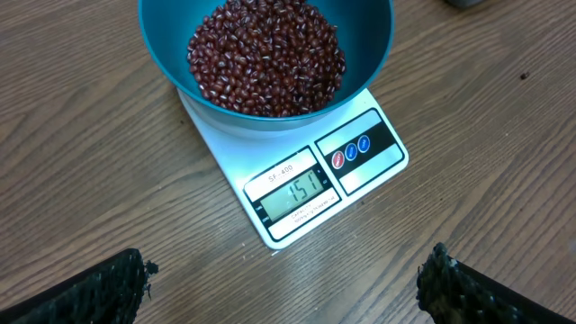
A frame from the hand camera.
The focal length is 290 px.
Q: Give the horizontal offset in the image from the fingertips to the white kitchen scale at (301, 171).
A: right by 1.0 cm
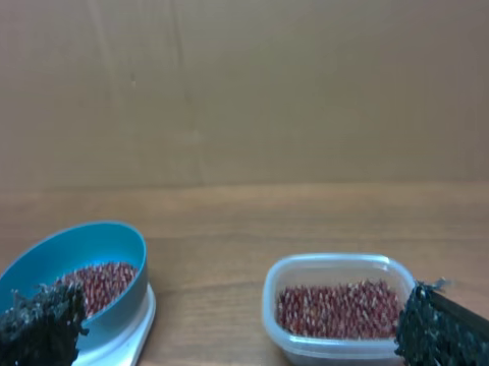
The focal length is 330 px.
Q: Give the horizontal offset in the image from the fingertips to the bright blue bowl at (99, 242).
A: left by 19.9 cm
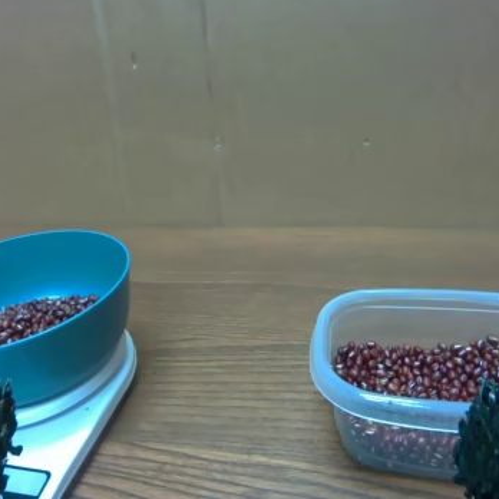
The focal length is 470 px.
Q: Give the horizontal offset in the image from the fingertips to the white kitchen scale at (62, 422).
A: left by 12.4 cm
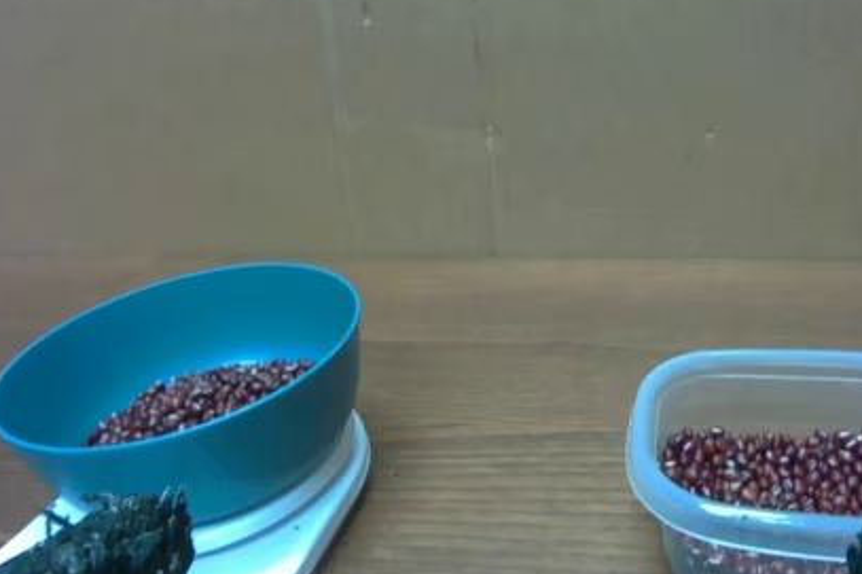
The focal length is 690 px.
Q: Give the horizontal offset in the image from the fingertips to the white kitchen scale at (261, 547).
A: left by 12.4 cm
